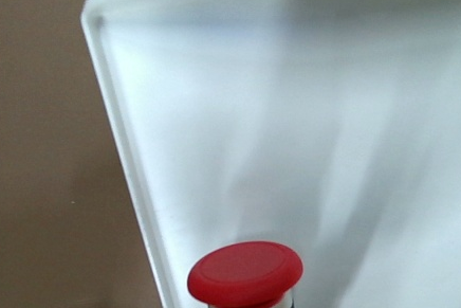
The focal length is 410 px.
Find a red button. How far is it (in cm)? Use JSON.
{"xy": [242, 278], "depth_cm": 13.7}
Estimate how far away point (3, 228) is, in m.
0.316
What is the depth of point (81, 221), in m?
0.320
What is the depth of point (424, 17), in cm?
23.0
